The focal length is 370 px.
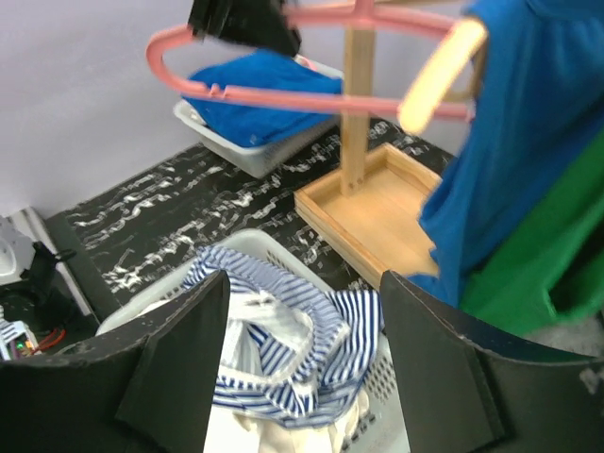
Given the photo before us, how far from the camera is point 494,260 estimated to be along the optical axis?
479 mm

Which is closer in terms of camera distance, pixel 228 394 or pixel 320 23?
pixel 320 23

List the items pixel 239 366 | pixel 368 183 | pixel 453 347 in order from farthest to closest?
pixel 368 183, pixel 239 366, pixel 453 347

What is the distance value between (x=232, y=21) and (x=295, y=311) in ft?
1.002

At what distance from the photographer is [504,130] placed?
11.35 inches

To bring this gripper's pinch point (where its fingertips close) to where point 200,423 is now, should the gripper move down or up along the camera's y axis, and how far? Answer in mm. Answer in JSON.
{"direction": "down", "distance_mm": 38}

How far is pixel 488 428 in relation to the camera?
6.4 cm

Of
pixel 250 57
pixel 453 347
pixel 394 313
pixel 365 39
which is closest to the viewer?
pixel 453 347

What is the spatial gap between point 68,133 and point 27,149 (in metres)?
0.077

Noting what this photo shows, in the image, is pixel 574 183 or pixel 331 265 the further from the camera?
pixel 331 265

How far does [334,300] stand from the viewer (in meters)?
0.453

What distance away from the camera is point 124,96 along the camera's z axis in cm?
76.7

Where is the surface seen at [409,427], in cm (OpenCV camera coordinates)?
(3.1, 5.9, 10.9)

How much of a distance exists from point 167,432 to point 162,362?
0.018m

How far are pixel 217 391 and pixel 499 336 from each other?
1.200 ft

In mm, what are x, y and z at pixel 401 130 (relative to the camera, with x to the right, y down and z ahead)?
(226, -236, 871)

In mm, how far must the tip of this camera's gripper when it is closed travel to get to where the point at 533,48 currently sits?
231

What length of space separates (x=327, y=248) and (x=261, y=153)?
0.754ft

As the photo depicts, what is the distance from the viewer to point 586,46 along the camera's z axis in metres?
0.259

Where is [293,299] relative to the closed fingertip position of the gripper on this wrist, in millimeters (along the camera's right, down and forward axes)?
(-13, 66, 307)

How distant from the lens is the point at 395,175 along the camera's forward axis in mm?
759

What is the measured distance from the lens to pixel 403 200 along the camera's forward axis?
71.3 centimetres

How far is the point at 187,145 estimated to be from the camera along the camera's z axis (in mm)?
874

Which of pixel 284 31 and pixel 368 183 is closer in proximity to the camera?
pixel 284 31

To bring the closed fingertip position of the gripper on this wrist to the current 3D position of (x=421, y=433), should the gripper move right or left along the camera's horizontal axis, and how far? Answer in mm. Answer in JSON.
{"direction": "right", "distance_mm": 33}

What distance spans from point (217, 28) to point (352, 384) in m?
0.388

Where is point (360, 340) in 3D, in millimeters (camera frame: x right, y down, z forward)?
(63, 125, 421)
